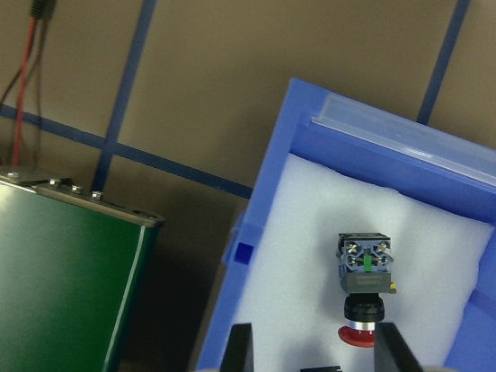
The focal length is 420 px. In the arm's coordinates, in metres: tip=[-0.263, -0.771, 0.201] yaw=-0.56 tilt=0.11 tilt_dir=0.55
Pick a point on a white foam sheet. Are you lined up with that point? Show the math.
White foam sheet: at (293, 296)
Where the gripper would land: (288, 266)
Gap right in the picture ≈ 0.003 m
Gap up in the picture ≈ -0.025 m
Picture right, in the arm's axes = (cos(yaw), sin(yaw)) = (cos(-0.56), sin(-0.56)) = (0.847, -0.531)
Picture up, in the arm's axes = (-sin(yaw), cos(yaw)) = (0.531, 0.847)
Move = gap right * picture right + gap up * picture up = 0.003 * (0.847, -0.531) + (-0.025) * (0.531, 0.847) = (-0.011, -0.023) m
Target = tip + move = (-0.263, -0.771) + (-0.011, -0.023) = (-0.274, -0.794) m
Distance to move = sqrt((-0.011)^2 + (-0.023)^2) = 0.025 m
Lined up (within 0.02 m)? 0.025 >= 0.02, so no
